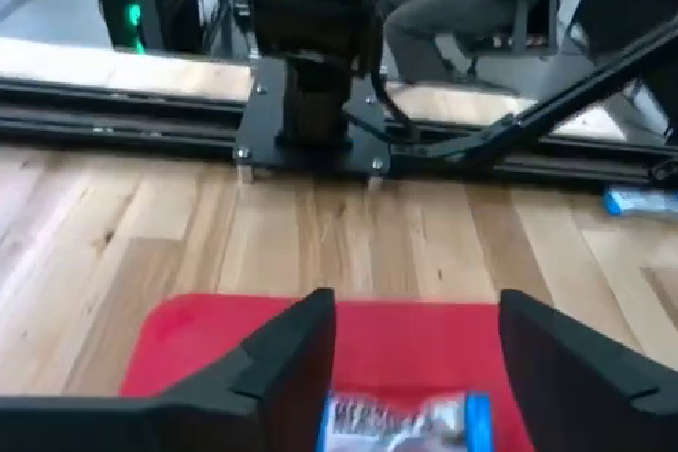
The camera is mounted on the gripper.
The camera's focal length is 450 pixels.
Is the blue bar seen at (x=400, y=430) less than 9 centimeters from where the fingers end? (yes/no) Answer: No
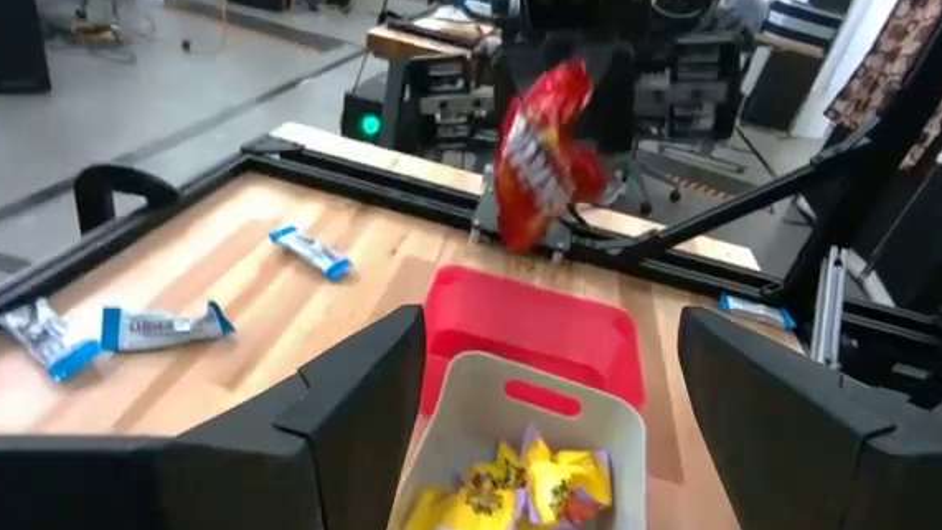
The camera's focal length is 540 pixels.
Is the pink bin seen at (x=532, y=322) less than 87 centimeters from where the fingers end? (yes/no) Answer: Yes
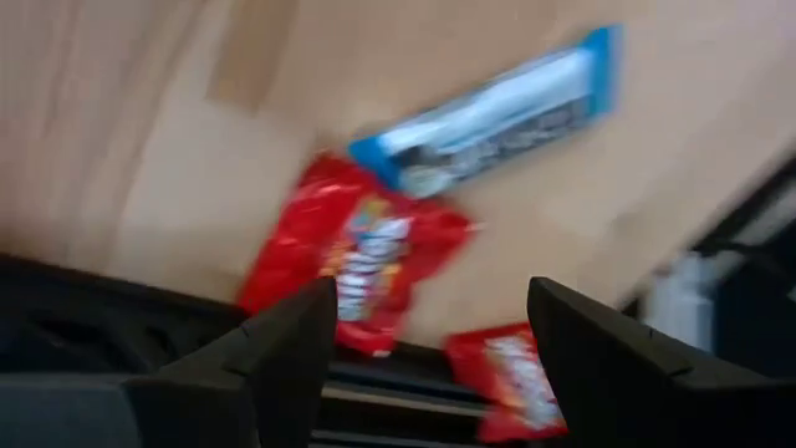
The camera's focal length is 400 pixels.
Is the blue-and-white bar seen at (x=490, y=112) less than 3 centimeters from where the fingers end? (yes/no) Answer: No
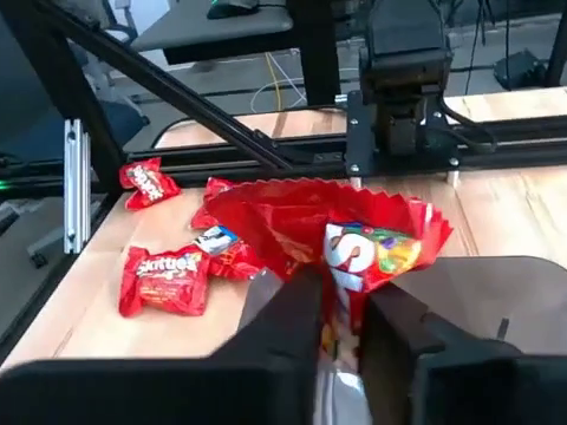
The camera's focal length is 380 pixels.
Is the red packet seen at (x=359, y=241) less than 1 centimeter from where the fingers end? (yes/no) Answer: No
